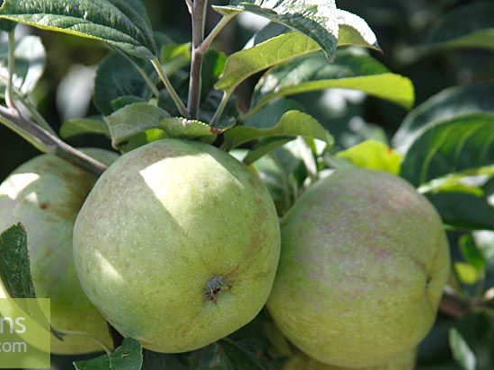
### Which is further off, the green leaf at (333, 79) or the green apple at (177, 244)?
It's the green leaf.

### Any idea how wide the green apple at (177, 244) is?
Around 74 mm, I'd say.

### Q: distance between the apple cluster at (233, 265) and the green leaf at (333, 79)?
They're about 118 mm apart.

